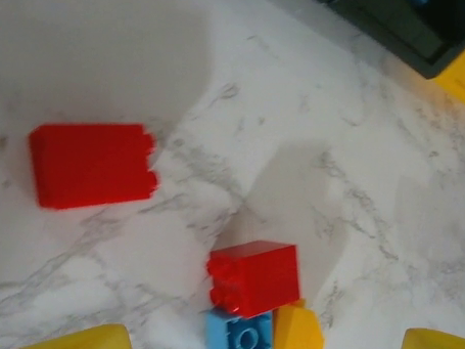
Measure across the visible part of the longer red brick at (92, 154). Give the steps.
Physical size: about 3.1 cm
Edge pixels: (90, 123), (97, 206)
Size in the image = sqrt((97 - 90)^2 + (206 - 123)^2) = 83 px
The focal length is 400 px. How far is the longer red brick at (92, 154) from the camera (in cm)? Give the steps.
Depth = focal length * physical size / size in the image = 400 * 3.1 / 83 = 14.9 cm
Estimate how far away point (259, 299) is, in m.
0.207
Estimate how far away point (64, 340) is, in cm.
8.2
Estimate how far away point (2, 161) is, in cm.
16.0
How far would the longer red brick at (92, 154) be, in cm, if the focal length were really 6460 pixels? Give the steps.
Depth = focal length * physical size / size in the image = 6460 * 3.1 / 83 = 241.3 cm
